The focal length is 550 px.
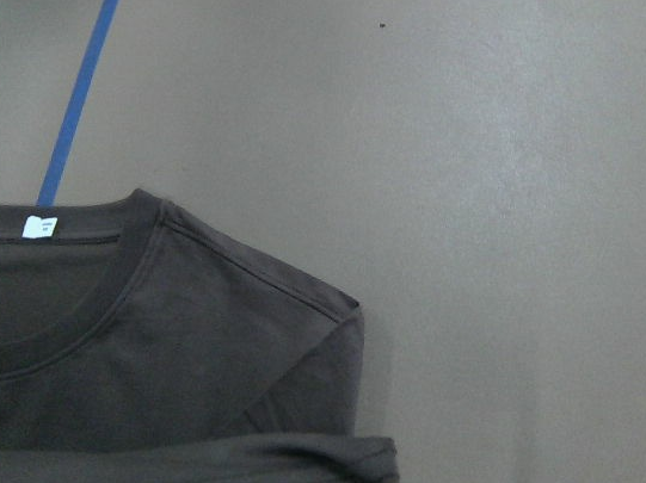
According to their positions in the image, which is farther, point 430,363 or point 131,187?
point 131,187

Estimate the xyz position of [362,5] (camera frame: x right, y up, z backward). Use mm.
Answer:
(26, 159, -365)

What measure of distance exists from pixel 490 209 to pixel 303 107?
0.130 metres

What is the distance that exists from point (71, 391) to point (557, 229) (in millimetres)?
284

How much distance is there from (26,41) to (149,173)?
0.135 meters

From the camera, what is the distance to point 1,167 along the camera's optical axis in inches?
13.68

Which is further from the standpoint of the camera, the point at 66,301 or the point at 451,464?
the point at 66,301

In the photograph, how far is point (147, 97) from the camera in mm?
355

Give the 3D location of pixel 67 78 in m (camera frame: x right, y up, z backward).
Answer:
(-0.166, 0.107, -0.363)

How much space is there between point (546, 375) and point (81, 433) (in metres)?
0.248

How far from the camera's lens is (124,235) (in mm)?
329

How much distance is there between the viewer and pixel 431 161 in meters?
0.330

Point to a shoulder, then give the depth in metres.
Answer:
(238, 335), 0.306 metres

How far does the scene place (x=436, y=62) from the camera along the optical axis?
0.349 metres

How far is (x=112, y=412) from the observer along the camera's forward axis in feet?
0.986

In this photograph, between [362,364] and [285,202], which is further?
[285,202]

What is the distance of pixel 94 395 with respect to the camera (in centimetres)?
30.4

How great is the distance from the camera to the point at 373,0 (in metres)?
0.365
